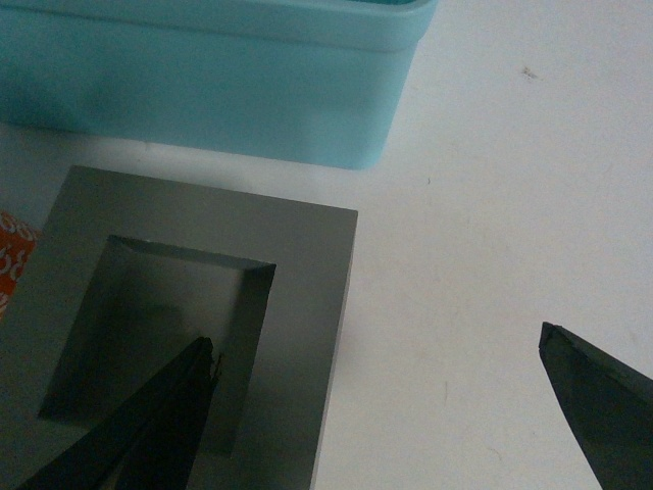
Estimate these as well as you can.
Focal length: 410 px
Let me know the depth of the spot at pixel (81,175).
12.3 cm
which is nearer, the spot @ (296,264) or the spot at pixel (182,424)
the spot at pixel (182,424)
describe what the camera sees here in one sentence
Two dark gripper fingers are over a scuffed white surface, with a grey block that has a rectangular recess on the left, a light blue plastic bin above it and a bit of something orange with white print at the left edge.
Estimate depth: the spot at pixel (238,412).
10.7 cm
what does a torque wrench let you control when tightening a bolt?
The tightening torque applied
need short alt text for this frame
Gripper over recessed grey block near blue bin
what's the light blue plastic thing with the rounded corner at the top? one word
Bin
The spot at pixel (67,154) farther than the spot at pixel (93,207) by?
11.4 cm
